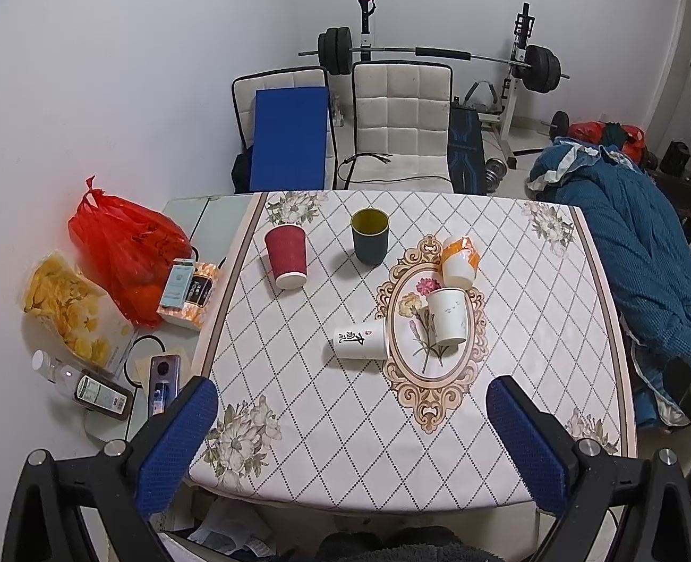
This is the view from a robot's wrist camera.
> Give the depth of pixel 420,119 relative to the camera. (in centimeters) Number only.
119.9
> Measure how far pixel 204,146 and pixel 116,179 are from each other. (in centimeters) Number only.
45.6
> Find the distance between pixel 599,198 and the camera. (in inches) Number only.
48.7
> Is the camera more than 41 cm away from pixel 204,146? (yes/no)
yes
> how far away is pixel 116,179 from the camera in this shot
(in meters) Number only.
0.626
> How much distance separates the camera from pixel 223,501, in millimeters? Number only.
886
